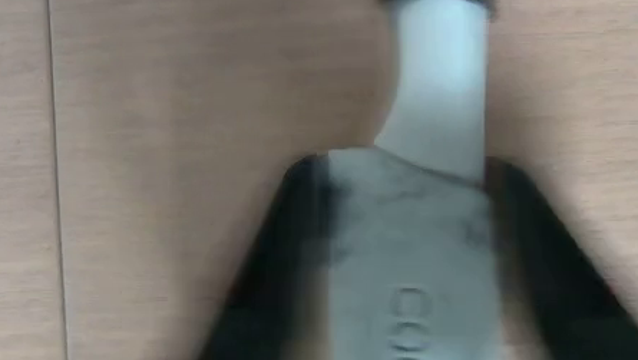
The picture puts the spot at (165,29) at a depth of 13 cm.
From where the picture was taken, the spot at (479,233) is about 11 cm away.
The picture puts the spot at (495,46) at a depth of 13 cm.
